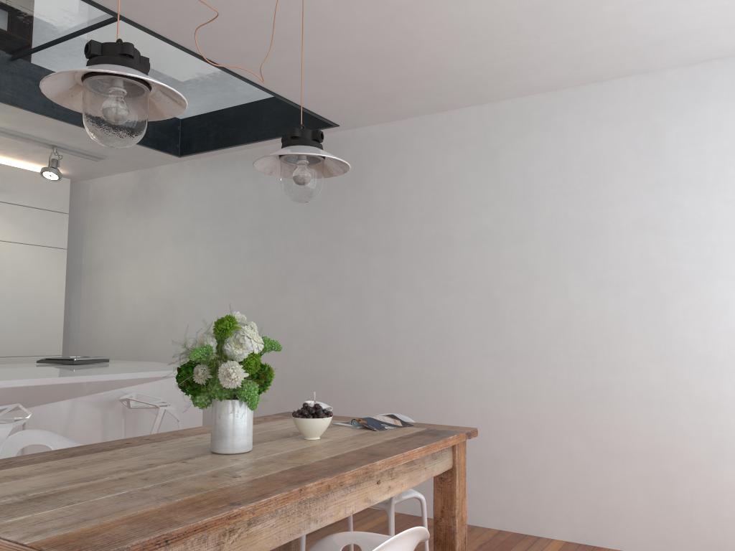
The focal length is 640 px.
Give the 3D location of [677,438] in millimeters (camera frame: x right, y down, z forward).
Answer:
(1555, 818, 3189)

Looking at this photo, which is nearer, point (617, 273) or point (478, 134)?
point (617, 273)

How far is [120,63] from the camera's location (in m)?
1.66

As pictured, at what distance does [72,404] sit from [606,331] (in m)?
2.92

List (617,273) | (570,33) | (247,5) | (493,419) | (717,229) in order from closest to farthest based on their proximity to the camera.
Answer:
(247,5)
(570,33)
(717,229)
(617,273)
(493,419)

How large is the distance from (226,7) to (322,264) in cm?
200

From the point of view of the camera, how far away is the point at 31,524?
4.10ft

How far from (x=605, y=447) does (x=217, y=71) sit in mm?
3260

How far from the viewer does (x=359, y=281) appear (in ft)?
13.9

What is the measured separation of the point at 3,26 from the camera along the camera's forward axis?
3557 millimetres

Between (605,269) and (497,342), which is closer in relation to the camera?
(605,269)

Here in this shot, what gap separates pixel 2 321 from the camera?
5012mm

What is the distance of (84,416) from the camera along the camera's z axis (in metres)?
3.53

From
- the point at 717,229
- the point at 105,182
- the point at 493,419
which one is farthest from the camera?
the point at 105,182

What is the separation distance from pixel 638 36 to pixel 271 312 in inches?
114

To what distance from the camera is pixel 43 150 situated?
16.1 ft

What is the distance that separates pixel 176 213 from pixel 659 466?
12.9ft

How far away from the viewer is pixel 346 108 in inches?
156

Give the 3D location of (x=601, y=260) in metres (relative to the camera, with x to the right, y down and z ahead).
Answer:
(1.27, -0.08, 3.45)

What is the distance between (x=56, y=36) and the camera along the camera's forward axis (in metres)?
3.67

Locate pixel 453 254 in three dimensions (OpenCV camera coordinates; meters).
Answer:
(0.53, -0.13, 3.90)

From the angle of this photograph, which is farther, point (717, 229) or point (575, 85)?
point (575, 85)

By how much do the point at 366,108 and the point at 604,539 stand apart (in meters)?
2.80
